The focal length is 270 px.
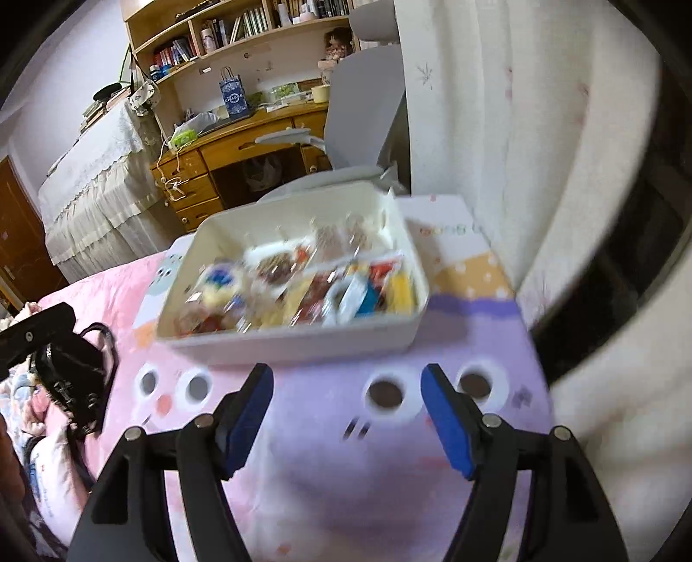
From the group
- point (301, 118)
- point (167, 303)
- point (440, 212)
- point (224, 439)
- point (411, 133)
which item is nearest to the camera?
point (224, 439)

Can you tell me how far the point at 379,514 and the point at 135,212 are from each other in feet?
5.494

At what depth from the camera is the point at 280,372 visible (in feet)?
1.001

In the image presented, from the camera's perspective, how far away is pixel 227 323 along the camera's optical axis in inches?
11.15

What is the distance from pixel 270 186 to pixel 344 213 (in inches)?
52.27

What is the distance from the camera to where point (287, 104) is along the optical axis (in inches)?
42.25

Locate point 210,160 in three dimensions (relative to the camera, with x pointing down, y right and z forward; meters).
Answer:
(-0.682, -0.676, 1.056)

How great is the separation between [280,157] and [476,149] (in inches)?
54.90

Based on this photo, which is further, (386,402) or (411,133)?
(411,133)

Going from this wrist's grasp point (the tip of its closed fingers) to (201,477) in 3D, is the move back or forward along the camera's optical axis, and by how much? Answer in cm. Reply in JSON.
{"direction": "back", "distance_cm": 7.9}

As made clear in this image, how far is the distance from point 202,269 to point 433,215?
40.5 centimetres

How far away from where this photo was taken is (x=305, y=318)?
265mm

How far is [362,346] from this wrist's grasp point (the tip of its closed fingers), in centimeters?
15.0

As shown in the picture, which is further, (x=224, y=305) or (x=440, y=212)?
(x=440, y=212)

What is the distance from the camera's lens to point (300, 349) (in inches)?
10.68

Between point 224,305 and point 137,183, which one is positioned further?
point 137,183

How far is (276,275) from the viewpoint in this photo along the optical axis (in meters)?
0.381

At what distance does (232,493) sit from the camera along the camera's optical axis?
0.708ft

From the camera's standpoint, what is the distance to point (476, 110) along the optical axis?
0.332 meters

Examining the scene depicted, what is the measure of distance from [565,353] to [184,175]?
1577 millimetres

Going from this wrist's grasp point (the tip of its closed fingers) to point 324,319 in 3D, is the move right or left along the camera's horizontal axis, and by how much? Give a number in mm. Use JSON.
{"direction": "left", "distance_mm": 23}

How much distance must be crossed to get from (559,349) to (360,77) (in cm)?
86.3

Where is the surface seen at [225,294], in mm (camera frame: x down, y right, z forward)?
(-4, -139, 282)

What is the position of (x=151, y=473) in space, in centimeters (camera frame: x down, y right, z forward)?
(5.8, -6.4, 5.4)

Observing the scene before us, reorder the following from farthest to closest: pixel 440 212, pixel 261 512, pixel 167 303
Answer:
pixel 440 212 → pixel 167 303 → pixel 261 512

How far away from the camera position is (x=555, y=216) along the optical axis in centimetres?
19.1

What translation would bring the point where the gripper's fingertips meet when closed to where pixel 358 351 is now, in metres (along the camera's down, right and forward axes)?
(0.023, 0.011, 0.158)
